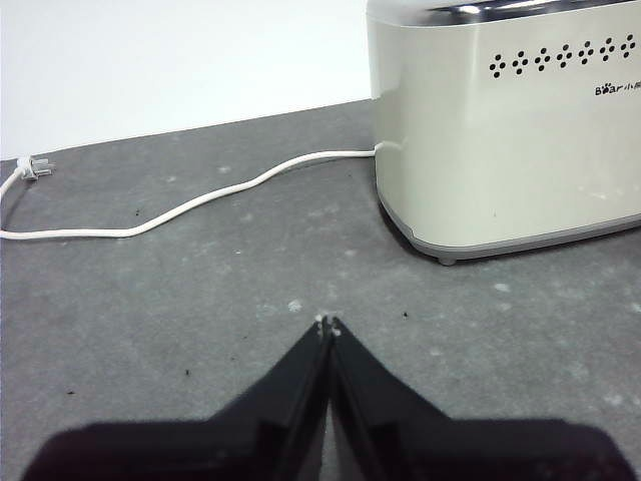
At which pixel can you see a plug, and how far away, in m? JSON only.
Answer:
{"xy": [30, 166], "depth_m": 0.606}

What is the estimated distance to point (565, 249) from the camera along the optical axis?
1.134ft

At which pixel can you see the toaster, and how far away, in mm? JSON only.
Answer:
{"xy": [501, 120], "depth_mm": 273}

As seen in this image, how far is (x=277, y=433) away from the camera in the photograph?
6.7 centimetres

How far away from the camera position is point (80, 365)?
0.301m

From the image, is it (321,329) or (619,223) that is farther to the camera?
(619,223)

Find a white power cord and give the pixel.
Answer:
[191, 205]

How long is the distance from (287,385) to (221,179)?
1.547 ft

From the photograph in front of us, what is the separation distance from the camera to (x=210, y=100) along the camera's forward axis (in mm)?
713

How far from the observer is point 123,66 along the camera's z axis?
662mm

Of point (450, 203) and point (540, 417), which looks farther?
point (450, 203)

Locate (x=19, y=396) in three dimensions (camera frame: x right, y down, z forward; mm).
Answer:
(-193, 97, 284)

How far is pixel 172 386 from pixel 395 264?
0.180 m

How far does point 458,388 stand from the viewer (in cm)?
25.2

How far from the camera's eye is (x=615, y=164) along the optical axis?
0.302 m

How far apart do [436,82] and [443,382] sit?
17.3cm

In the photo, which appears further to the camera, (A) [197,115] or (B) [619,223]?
(A) [197,115]

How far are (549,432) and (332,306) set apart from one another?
26.9cm

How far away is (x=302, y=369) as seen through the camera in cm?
9.8

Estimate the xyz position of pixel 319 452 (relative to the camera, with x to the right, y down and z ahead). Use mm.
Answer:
(-2, 51, 110)
